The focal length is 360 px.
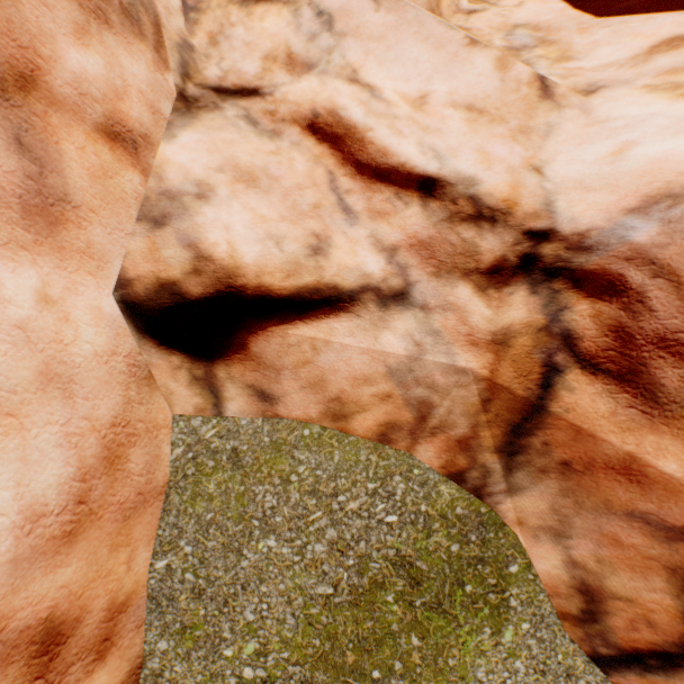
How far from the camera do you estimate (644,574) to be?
8.13ft

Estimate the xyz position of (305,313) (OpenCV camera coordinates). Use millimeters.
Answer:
(-291, -228, 2870)

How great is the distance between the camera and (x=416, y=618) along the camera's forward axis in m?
2.75

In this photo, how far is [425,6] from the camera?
5.24 meters

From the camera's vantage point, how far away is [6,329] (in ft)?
7.03

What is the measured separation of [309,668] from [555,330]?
3.07 m

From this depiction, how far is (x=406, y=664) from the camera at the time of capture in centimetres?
266

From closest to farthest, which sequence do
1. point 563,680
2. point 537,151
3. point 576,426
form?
point 576,426
point 563,680
point 537,151

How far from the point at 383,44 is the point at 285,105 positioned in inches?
49.4

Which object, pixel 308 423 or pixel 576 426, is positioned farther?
pixel 308 423

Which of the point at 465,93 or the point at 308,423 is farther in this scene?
the point at 465,93

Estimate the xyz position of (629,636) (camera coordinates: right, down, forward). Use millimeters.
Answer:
(2107, 2157, 2618)

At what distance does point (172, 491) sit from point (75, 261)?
186cm

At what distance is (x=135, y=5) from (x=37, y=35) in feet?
5.19

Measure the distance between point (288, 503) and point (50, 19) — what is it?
4.23 m

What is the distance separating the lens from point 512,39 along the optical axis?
4.47m

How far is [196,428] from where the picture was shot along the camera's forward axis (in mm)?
2992

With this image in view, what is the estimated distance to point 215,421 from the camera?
3012 mm

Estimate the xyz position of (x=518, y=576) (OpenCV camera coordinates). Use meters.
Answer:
(1.39, 1.86, 2.83)

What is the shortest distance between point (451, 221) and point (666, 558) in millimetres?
2910

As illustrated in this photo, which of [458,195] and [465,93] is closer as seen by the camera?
[458,195]

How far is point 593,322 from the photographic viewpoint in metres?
2.55

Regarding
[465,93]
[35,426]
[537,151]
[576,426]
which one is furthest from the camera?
[465,93]
